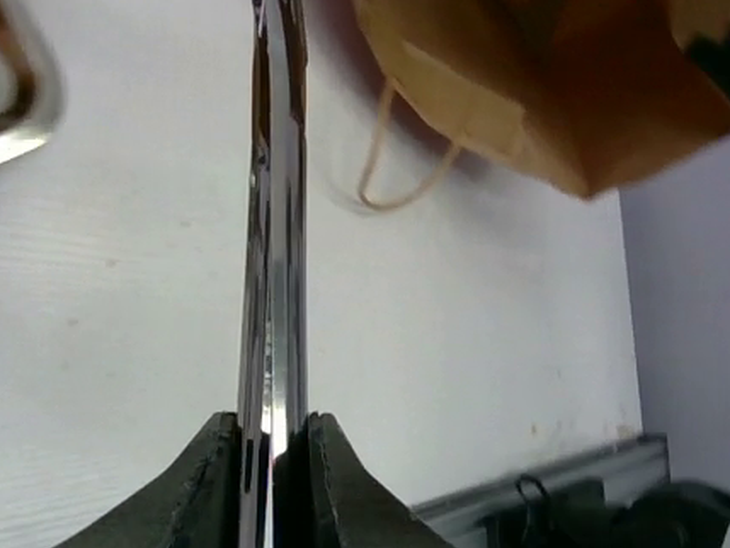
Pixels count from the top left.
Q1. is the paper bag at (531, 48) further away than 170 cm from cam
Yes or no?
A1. No.

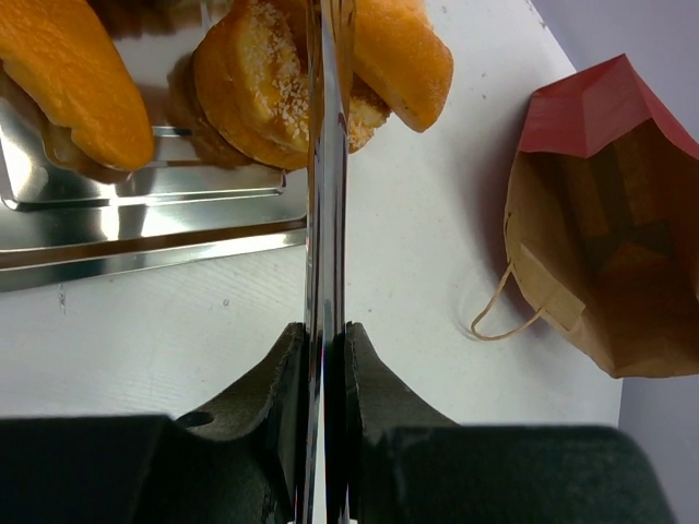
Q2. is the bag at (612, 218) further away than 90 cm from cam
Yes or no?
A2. No.

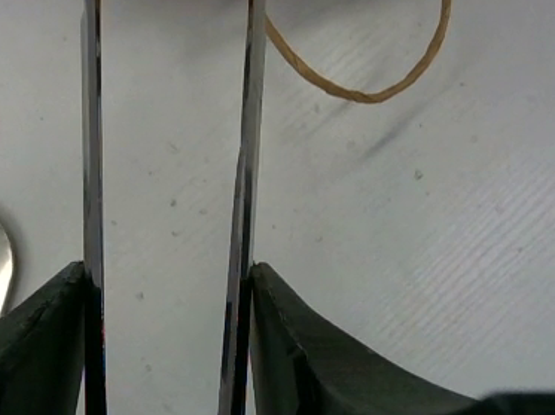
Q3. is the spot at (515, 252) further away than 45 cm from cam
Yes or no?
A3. No.

